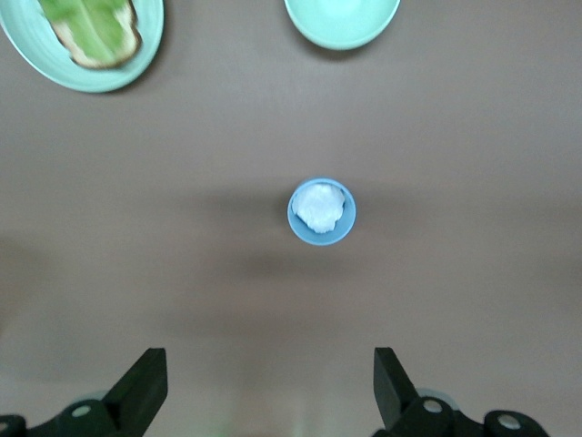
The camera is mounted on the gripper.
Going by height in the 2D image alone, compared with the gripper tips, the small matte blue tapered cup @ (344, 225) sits higher.
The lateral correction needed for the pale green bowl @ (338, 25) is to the right.
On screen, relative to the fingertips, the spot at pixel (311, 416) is lower.
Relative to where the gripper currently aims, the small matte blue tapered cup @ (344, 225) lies 7.5cm right and 3.3cm up.
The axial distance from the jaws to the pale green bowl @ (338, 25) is 29.9cm.
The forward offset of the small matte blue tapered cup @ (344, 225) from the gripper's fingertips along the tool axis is 29.5cm.
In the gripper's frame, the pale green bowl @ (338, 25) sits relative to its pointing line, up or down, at 28.3cm up.
